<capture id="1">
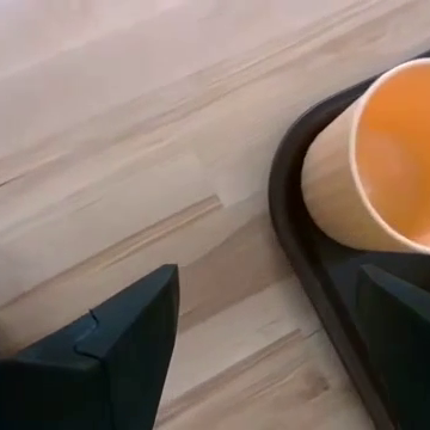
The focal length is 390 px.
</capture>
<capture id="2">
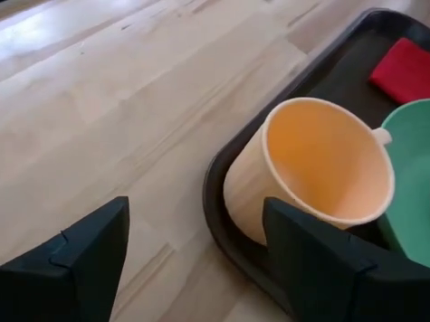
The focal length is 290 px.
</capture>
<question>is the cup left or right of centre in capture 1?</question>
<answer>right</answer>
